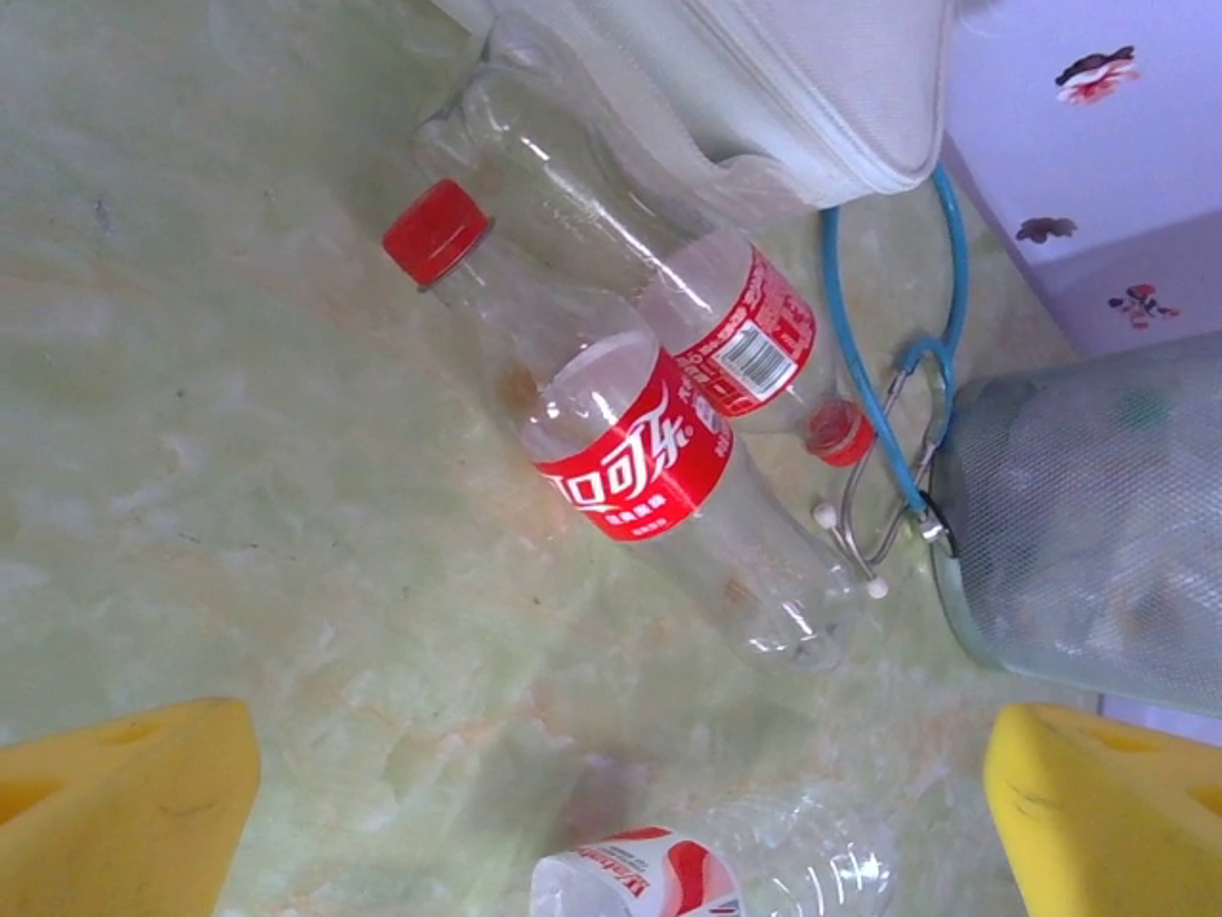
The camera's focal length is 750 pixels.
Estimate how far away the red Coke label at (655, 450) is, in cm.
25.8
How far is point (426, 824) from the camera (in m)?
0.245
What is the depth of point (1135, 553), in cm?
41.5
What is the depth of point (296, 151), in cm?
23.2
